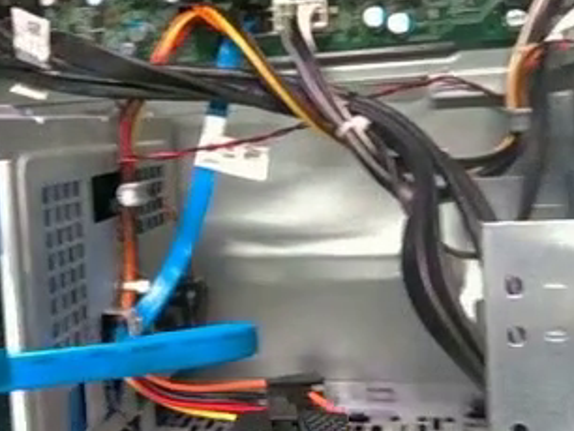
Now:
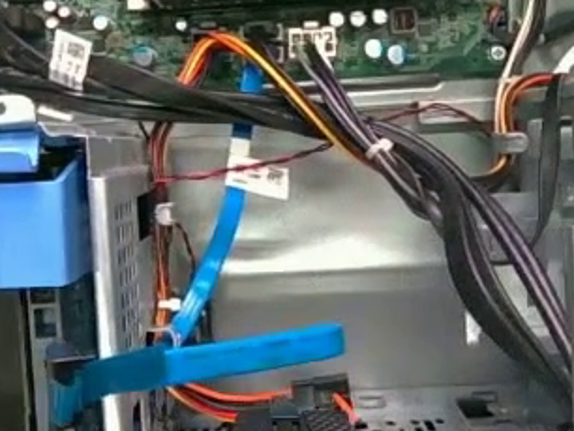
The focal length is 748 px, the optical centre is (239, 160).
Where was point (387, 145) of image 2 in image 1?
[361, 123]
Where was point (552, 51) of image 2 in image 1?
out of view
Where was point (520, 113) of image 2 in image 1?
[534, 86]
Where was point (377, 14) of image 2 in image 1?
out of view
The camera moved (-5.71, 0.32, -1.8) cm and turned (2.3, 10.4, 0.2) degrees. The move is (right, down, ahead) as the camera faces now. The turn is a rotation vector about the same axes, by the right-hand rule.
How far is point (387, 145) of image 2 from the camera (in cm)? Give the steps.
In image 1: (361, 123)
Lens distortion: small
Without the rotation = (361, 123) rotated by (-2.3, -10.4, -0.2) degrees = (224, 153)
Shift in x = 224 - 387 = -163 px
Pixels from centre = 224 - 239 = -15 px
Depth = (focal length × move right - pixels from centre × move ahead) / shift = (748 × (-5.71) - (-15) × (-1.8)) / (-163) = (-4271.08 - 27) / (-163) = -4298.08 / (-163) = 26.4 cm
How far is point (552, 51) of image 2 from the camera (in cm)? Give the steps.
In image 1: out of view, so can't triangulate
Depth by eye ≈ 32.0 cm
